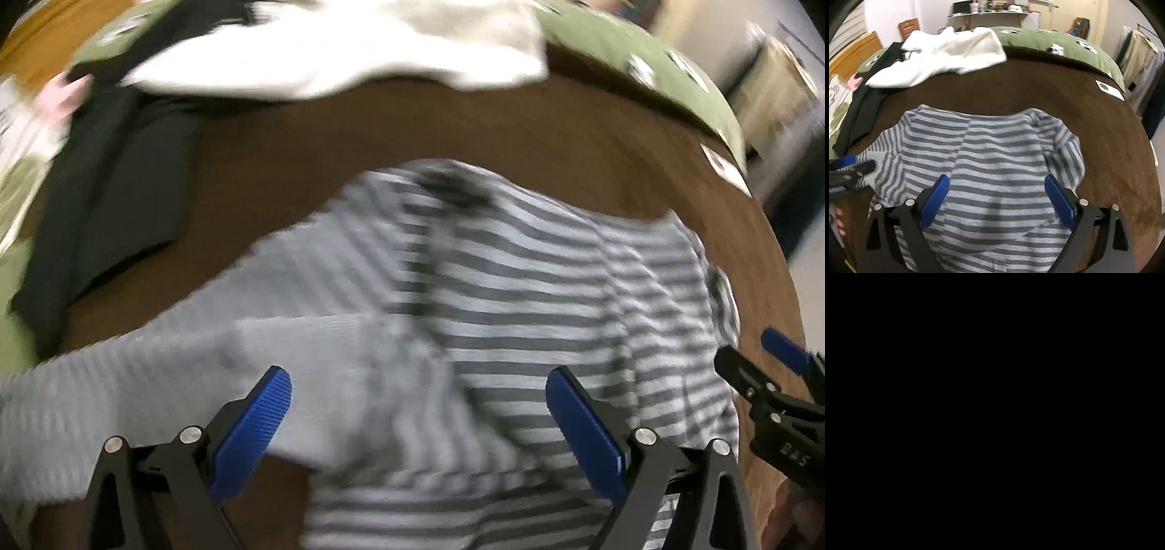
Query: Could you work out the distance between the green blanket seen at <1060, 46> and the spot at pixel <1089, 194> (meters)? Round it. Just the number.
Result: 0.59
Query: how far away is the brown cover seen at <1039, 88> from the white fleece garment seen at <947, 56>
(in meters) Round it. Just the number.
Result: 0.39
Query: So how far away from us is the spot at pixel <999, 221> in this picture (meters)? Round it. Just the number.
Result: 0.15
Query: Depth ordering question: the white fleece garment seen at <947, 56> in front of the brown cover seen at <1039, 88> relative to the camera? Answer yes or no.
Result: no
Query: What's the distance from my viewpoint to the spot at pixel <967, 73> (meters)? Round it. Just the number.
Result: 0.44
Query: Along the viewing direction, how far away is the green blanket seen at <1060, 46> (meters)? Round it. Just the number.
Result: 0.42
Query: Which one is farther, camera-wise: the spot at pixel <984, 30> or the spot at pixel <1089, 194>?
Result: spot at pixel <984, 30>
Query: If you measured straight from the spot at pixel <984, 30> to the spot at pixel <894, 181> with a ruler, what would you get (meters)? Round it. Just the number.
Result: 0.58
